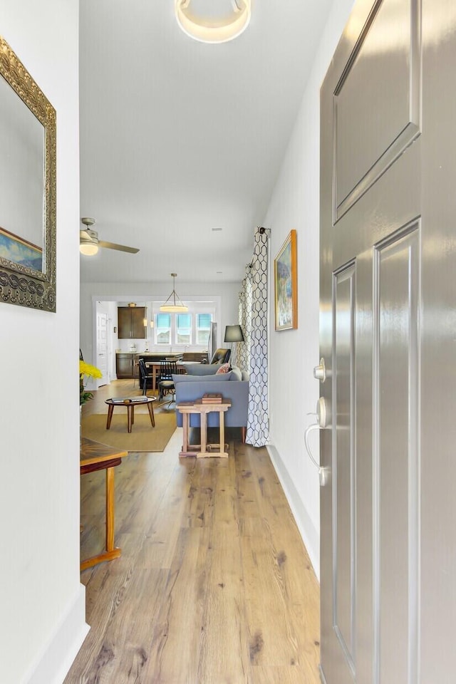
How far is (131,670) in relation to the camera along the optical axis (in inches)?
50.7

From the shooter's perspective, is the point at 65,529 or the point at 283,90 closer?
the point at 65,529

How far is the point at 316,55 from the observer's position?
182 centimetres

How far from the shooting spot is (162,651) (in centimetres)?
137

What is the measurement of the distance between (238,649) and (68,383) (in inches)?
47.8

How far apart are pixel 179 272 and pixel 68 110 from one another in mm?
6293

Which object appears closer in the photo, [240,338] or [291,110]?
[291,110]

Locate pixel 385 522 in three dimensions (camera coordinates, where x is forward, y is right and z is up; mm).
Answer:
(646, 283, -325)

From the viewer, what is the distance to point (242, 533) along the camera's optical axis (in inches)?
87.4

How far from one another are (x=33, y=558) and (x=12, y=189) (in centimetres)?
109

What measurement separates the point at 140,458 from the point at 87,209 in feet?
9.32

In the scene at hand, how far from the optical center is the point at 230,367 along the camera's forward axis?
523 centimetres

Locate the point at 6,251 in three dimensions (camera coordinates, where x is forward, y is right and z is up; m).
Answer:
(0.93, -0.58, 0.24)

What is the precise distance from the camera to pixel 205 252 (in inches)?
235

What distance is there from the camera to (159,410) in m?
6.27

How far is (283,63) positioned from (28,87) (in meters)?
1.40

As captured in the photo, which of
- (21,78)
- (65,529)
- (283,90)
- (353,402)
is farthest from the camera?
(283,90)

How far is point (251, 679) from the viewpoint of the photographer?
1.26 meters

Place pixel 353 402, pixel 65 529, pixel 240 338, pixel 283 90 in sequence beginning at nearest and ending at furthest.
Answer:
1. pixel 353 402
2. pixel 65 529
3. pixel 283 90
4. pixel 240 338

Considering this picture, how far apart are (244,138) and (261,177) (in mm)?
667

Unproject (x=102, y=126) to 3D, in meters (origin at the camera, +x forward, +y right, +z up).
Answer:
(2.47, -0.86, 1.48)

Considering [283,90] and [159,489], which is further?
[159,489]

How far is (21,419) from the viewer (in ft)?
3.48
